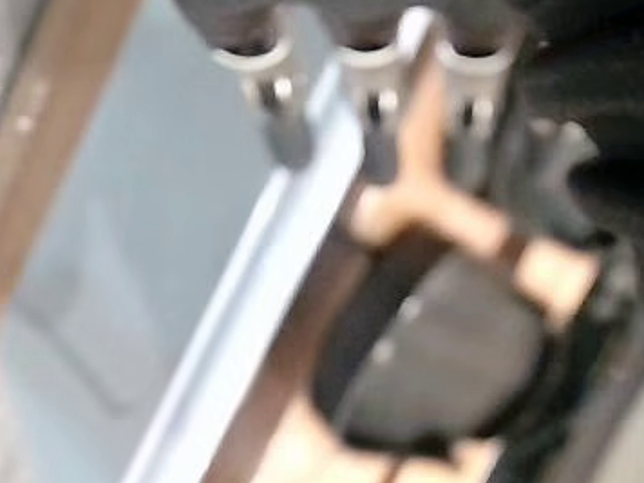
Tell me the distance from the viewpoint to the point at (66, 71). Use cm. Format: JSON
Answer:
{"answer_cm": 54.6}
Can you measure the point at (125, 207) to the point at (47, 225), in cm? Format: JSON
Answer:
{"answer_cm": 12.9}
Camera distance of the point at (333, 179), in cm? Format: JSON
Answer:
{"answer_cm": 25.3}
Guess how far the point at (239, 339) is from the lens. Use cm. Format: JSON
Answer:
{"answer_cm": 25.6}
